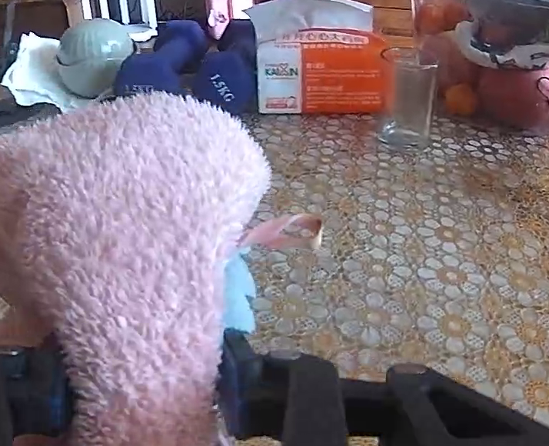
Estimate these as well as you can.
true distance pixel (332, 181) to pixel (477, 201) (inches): 4.6
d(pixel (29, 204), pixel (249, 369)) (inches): 2.2
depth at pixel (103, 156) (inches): 4.7
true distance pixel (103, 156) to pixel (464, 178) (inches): 15.1
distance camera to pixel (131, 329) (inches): 4.0
